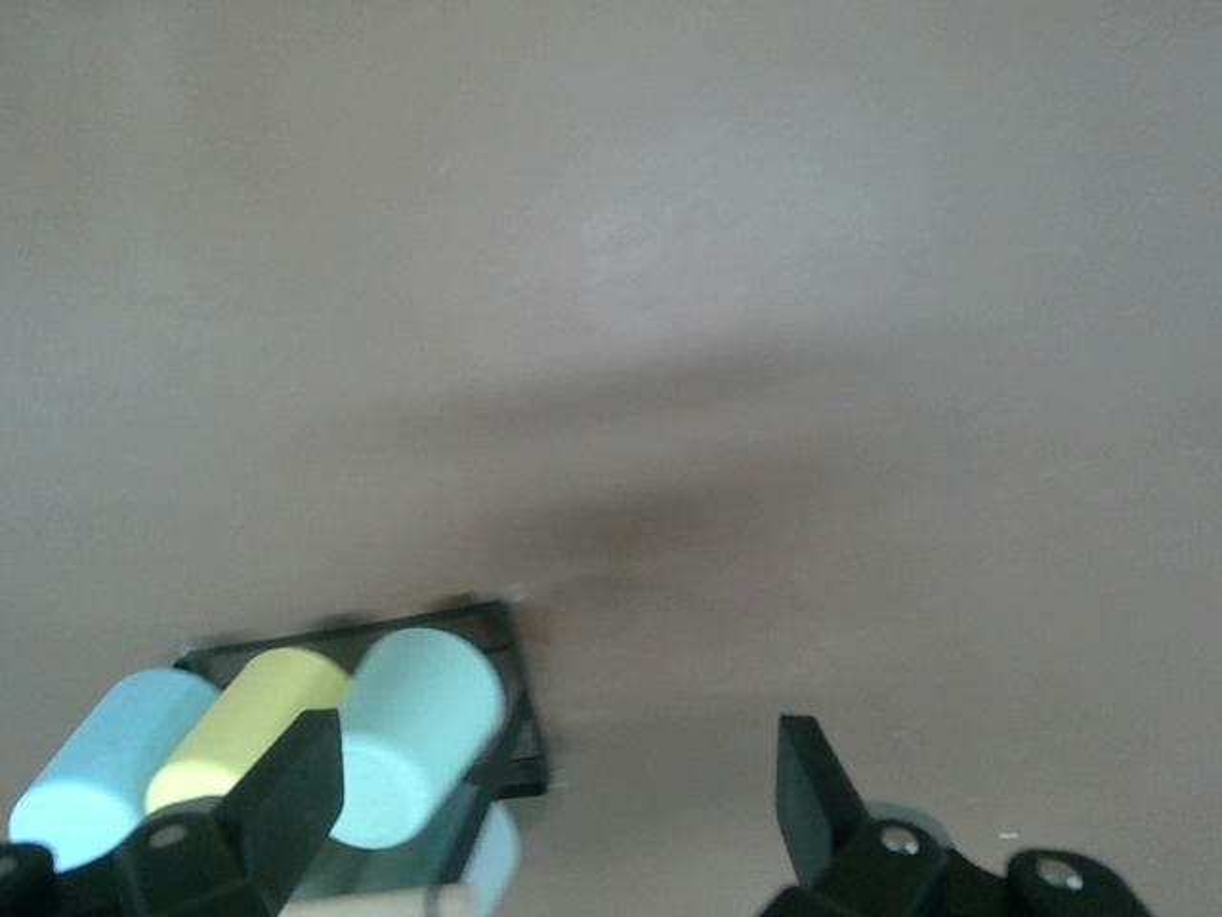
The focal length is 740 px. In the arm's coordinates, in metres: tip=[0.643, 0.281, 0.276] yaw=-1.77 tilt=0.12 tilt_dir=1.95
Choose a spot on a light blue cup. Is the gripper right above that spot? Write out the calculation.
Light blue cup: at (83, 803)
Spot straight below the gripper: (641, 476)
Offset right in the picture ≈ -0.240 m
Offset up in the picture ≈ -0.118 m
Picture right, in the arm's axes = (cos(yaw), sin(yaw)) = (cos(-1.77), sin(-1.77)) = (-0.198, -0.980)
Picture up, in the arm's axes = (-sin(yaw), cos(yaw)) = (0.980, -0.198)
Move = offset right × picture right + offset up × picture up = -0.240 × (-0.198, -0.980) + (-0.118) × (0.980, -0.198) = (-0.068, 0.259) m
Goal = tip + move = (0.643, 0.281) + (-0.068, 0.259) = (0.575, 0.540) m
Distance to move = √((-0.068)² + 0.259²) = 0.268 m
Lined up (within 0.02 m)? 0.268 ≥ 0.02, so no
